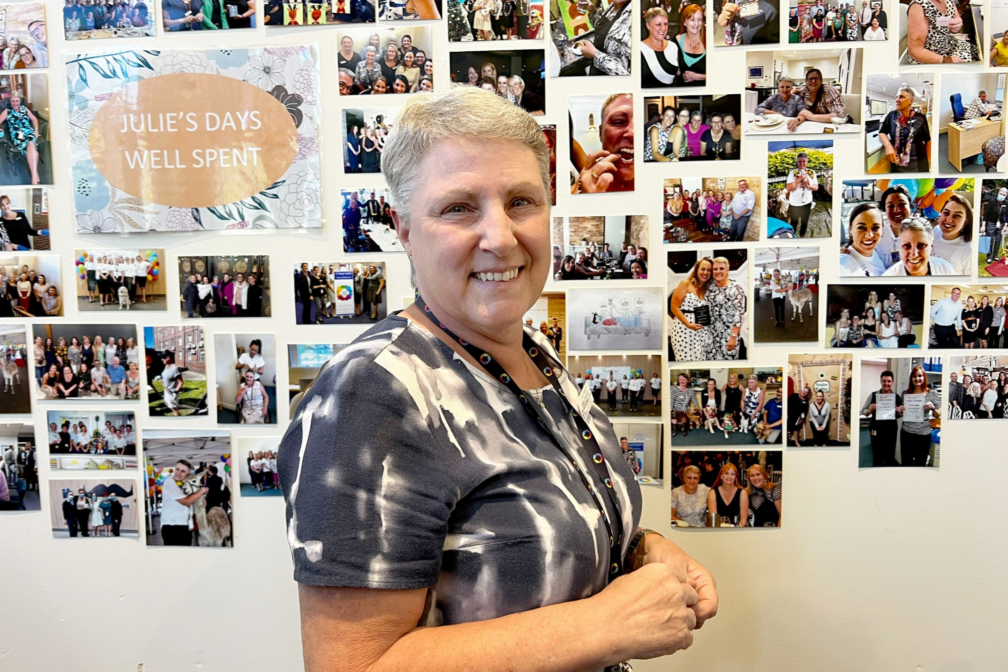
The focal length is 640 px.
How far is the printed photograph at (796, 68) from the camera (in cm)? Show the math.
Opposite edges: (745, 90), (861, 90)
True size: about 22.4 cm
Size in the image = 861 - 745 = 116 px
Depth = focal length * true size / size in the image = 640 * 22.4 / 116 = 123.6 cm
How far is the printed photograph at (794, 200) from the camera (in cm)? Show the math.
Opposite edges: (802, 140), (801, 237)
True size: about 18.9 cm
Size in the image = sqrt((802 - 801)^2 + (237 - 140)^2) = 97 px
Depth = focal length * true size / size in the image = 640 * 18.9 / 97 = 124.7 cm
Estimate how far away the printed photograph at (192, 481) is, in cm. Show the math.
Opposite edges: (187, 430), (187, 545)
True size: about 24.1 cm
Size in the image = 545 - 430 = 115 px
Depth = focal length * true size / size in the image = 640 * 24.1 / 115 = 134.1 cm
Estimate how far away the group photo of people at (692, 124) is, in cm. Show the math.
Opposite edges: (643, 127), (741, 127)
True size: about 18.8 cm
Size in the image = 741 - 643 = 98 px
Depth = focal length * true size / size in the image = 640 * 18.8 / 98 = 122.8 cm
